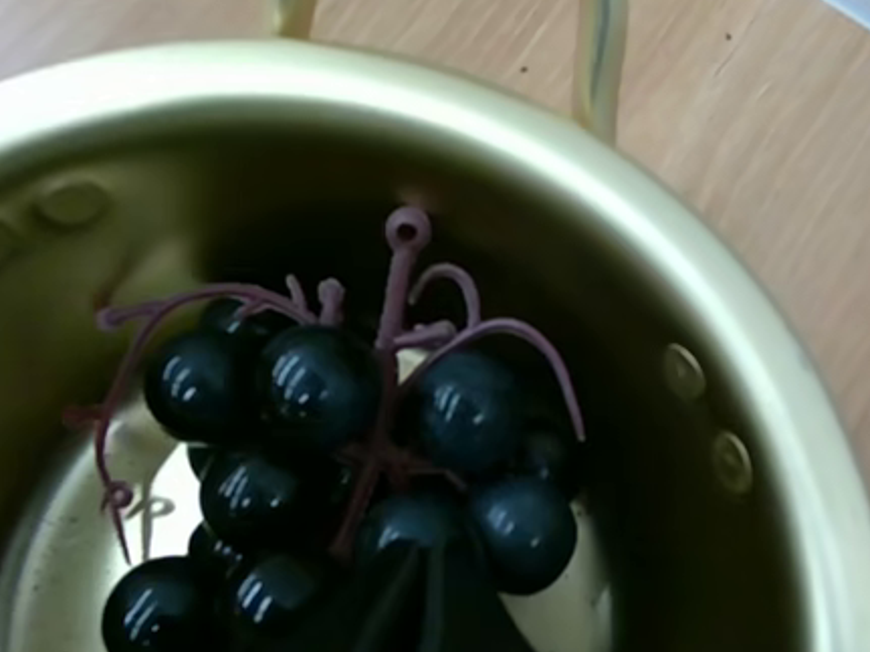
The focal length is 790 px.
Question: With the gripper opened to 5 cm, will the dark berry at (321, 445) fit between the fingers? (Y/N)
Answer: Y.

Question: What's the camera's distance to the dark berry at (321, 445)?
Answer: 12.7 cm.

